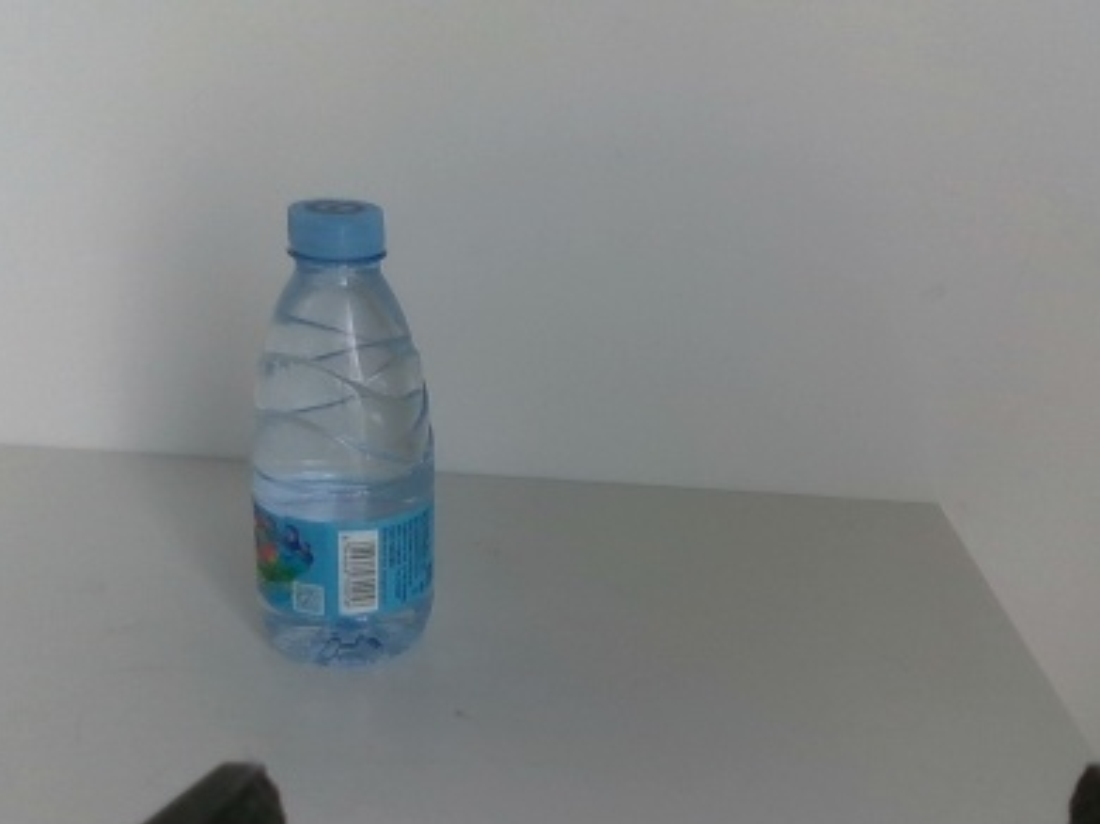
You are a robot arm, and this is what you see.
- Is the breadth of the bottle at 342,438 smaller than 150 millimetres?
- Yes
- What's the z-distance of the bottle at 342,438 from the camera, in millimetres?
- Approximately 462 millimetres
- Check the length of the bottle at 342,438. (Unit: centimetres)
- Approximately 17.2 centimetres
